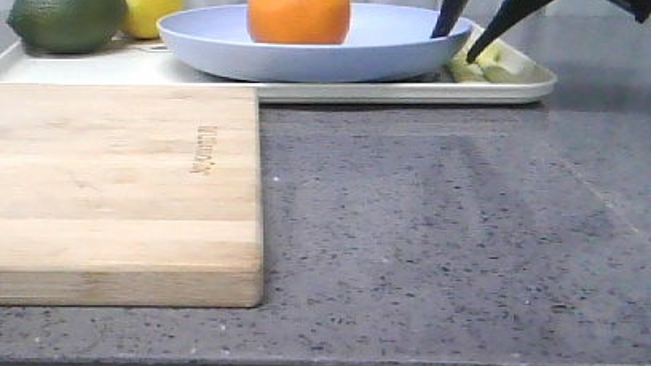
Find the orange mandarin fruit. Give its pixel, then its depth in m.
(281, 8), 0.532 m
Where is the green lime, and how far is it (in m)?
(63, 10), 0.586 m
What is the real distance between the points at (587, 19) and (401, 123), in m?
0.453
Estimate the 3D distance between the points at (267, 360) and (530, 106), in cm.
33.0
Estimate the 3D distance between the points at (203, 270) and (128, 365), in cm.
4.2
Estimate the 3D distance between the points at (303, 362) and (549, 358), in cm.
7.7
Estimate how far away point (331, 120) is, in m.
0.494
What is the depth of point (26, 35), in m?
0.598
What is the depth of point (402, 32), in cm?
62.8
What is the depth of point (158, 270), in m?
0.267
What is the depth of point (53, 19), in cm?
58.6
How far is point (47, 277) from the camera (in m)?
0.266
